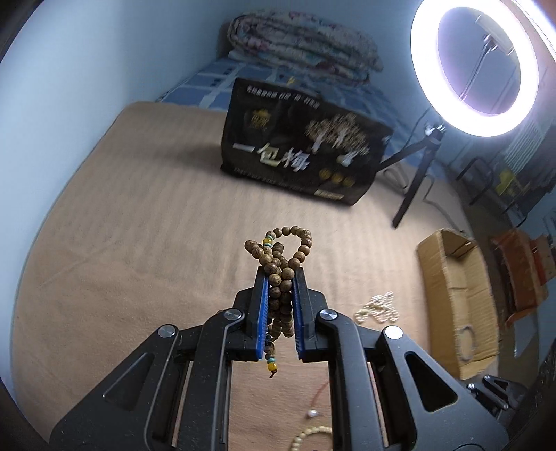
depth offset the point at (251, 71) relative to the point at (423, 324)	47.0 cm
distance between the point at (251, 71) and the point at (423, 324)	96.1 cm
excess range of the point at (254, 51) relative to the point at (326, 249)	45.8 cm
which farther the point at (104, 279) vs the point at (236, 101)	the point at (236, 101)
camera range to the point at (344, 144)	28.9 cm
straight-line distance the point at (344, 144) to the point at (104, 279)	36.8 cm
